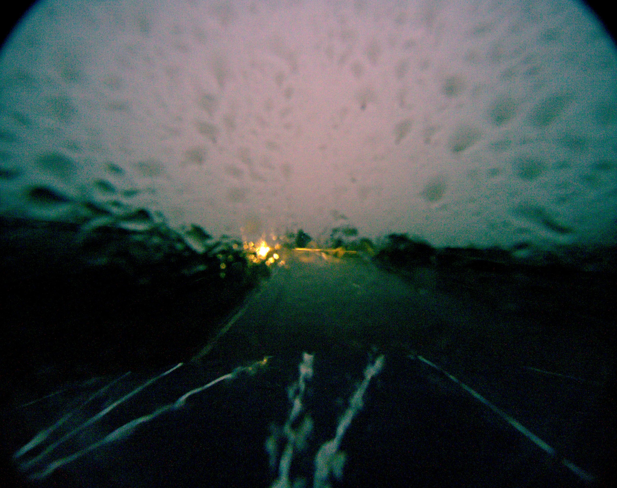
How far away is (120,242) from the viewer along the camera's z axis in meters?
4.73

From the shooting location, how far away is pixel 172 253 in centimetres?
635

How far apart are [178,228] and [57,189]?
17760mm

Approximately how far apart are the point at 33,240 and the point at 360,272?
11065mm

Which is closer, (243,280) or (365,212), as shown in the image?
(365,212)

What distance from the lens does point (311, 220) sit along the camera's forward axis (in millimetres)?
2884

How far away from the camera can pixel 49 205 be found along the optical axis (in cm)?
2634

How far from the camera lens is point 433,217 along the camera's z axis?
2471 mm

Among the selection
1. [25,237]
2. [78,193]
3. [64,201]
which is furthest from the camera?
[78,193]

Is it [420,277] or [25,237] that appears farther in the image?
[420,277]

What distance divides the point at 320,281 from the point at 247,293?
3.31m

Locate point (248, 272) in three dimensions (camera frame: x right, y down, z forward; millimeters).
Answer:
(-3248, 1406, 11504)

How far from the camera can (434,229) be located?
2607mm

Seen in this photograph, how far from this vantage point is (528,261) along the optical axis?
7.03 meters

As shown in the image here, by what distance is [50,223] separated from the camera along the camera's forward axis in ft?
84.6

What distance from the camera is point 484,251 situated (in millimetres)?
8707

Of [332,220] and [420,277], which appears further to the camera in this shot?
[420,277]

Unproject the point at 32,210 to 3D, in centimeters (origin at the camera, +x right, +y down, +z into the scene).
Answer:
(-2919, -371, 2278)

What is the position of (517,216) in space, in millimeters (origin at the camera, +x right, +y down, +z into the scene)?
(1893, -269, 1973)

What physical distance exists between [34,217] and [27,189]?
4.91 meters

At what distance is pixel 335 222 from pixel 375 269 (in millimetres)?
11041

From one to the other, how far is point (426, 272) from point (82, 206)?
40708mm

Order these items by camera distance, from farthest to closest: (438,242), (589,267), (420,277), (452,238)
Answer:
1. (420,277)
2. (589,267)
3. (452,238)
4. (438,242)
